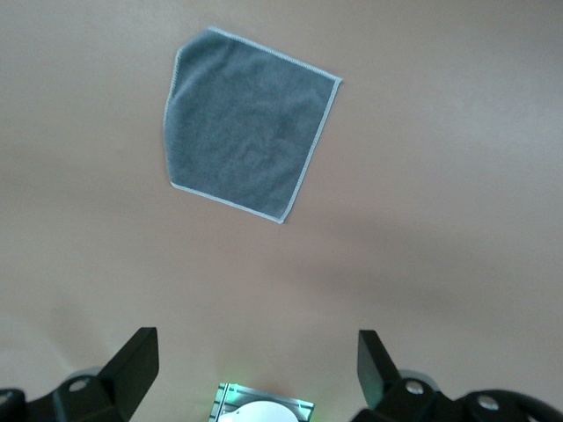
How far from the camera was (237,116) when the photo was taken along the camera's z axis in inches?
20.40

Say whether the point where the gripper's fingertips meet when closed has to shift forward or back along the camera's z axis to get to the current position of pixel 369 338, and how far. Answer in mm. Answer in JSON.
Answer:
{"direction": "back", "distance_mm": 28}

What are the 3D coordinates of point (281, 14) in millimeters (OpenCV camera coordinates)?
(-4, -279, 477)

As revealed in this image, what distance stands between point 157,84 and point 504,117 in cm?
52.9

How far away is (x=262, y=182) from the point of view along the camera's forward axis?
1.796 feet

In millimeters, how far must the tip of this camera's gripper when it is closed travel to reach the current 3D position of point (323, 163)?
405

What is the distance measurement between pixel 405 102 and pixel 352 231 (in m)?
0.219

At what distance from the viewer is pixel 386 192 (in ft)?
1.810

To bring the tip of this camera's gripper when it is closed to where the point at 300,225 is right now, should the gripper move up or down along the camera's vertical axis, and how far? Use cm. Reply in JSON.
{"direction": "up", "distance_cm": 3.8}

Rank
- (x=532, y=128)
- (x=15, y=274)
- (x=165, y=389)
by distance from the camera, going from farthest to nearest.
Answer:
(x=165, y=389) > (x=15, y=274) > (x=532, y=128)

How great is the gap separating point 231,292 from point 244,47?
40.1cm

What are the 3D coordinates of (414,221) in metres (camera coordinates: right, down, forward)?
(0.218, 0.015, 0.566)

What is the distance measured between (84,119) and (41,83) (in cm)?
7.5

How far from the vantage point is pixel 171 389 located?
67.1 centimetres

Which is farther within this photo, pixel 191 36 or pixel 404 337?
pixel 404 337

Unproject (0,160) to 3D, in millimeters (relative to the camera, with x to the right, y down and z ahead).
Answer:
(-453, -83, 539)

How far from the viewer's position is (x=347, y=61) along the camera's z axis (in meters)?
0.494

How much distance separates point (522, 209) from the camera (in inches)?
22.01

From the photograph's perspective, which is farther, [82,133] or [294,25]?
[82,133]

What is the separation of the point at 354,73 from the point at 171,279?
454 mm

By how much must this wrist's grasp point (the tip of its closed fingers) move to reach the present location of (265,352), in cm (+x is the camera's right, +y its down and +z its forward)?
(-2.4, 20.6, 48.0)

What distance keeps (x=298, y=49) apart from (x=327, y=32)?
47mm

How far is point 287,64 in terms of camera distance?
0.495 m

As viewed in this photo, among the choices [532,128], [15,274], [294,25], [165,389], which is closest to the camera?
[294,25]

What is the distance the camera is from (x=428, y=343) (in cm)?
63.6

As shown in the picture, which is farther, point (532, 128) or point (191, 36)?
point (532, 128)

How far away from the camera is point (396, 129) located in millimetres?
523
